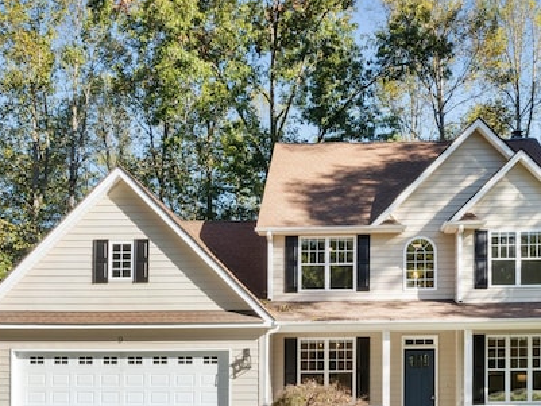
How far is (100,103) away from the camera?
111 ft

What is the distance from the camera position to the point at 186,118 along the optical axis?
104 feet

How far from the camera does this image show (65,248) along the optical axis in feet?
64.7

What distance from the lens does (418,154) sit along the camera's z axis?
24.3 meters

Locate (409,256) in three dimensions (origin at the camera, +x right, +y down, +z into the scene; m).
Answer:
(3.53, 1.37, 21.13)

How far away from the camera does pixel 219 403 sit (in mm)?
18921

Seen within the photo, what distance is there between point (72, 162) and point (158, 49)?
18.6 feet

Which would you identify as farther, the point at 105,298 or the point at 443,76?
the point at 443,76

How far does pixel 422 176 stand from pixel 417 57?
13.0 metres

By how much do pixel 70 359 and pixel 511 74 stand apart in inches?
829

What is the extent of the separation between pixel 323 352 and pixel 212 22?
16.5 metres

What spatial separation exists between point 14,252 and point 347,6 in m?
15.7

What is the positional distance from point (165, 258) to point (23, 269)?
3.25m

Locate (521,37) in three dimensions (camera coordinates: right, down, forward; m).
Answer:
(9.94, -6.58, 32.56)

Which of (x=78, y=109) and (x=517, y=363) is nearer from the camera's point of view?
(x=517, y=363)

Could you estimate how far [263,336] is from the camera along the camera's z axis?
1882cm

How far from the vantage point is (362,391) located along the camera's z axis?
1991 centimetres

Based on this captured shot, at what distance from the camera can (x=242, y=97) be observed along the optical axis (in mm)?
32375

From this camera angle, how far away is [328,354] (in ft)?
66.6

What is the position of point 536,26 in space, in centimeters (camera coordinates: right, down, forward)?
(1046, -696, 3230)

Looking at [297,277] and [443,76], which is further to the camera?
[443,76]
